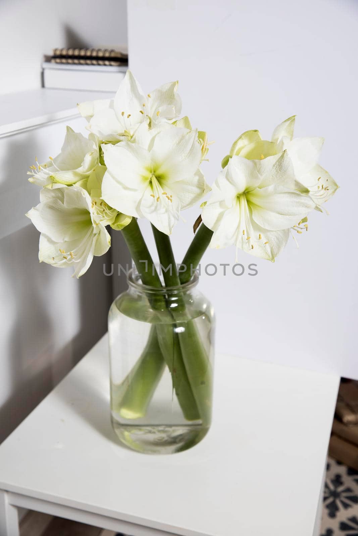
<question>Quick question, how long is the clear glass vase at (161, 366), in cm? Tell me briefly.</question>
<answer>Estimated 24.3cm.</answer>
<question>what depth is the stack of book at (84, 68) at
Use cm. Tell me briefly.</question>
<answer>It's 151.4cm away.</answer>
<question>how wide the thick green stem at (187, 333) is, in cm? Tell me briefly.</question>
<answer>Somewhere near 2.9cm.</answer>
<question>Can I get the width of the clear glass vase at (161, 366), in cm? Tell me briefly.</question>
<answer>Somewhere near 14.6cm.</answer>
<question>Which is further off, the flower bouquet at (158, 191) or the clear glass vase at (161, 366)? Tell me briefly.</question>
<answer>It would be the clear glass vase.</answer>
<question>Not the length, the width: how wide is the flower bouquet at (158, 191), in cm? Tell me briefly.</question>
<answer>That'd be about 46.9cm.</answer>
